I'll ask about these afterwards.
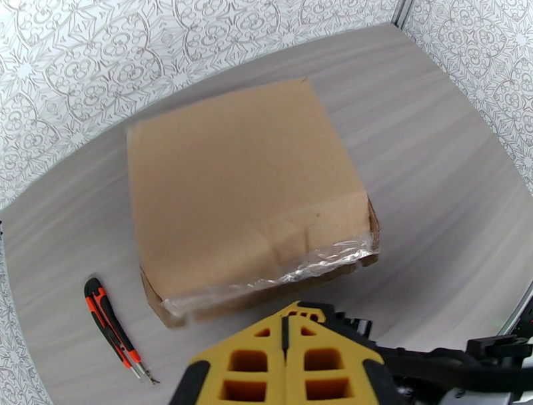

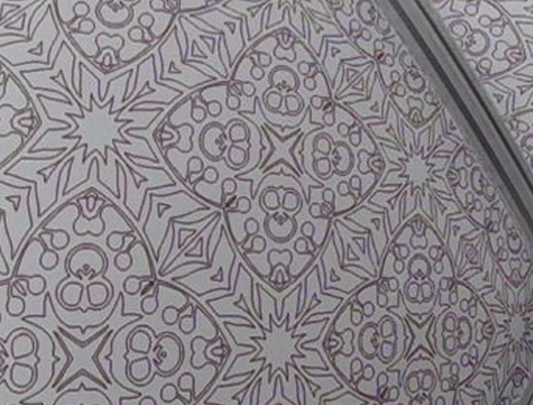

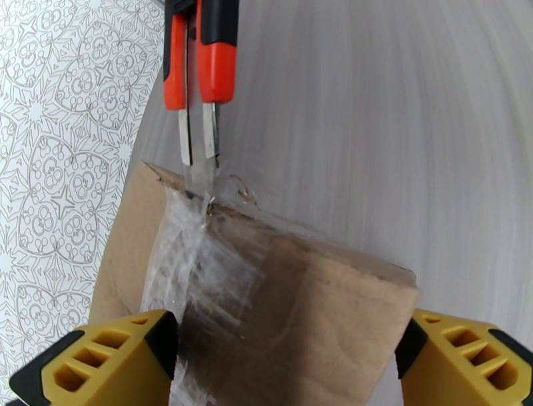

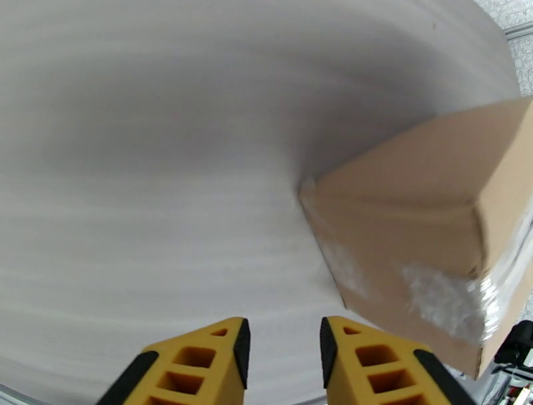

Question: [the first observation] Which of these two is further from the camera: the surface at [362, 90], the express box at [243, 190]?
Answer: the surface at [362, 90]

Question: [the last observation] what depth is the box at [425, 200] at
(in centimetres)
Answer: approx. 11.2 cm

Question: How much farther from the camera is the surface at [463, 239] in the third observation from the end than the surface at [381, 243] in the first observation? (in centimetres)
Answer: 23.8 cm

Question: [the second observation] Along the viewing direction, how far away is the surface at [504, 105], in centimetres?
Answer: approx. 63.9 cm

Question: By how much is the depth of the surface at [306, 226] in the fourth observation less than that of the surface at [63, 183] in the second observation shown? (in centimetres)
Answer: 17.7 cm

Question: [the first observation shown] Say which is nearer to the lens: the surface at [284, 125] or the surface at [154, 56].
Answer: the surface at [284, 125]

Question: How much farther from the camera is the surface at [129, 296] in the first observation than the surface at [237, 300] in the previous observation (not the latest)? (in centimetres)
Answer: 25.9 cm

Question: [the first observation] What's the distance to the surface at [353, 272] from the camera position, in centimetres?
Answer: approx. 37.1 cm

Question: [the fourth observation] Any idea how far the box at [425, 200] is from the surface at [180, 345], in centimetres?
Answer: approx. 11.0 cm

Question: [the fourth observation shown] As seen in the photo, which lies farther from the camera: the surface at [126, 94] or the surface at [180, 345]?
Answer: the surface at [126, 94]

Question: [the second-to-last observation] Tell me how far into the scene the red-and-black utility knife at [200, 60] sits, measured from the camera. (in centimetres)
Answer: approx. 8.1 cm

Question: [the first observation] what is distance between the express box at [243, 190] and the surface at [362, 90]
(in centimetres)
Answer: approx. 35.7 cm

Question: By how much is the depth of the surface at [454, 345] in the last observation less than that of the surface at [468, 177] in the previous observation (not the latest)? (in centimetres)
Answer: 6.1 cm

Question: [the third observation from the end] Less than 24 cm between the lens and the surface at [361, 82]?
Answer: no

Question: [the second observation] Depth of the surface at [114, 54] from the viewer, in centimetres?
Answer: approx. 45.6 cm

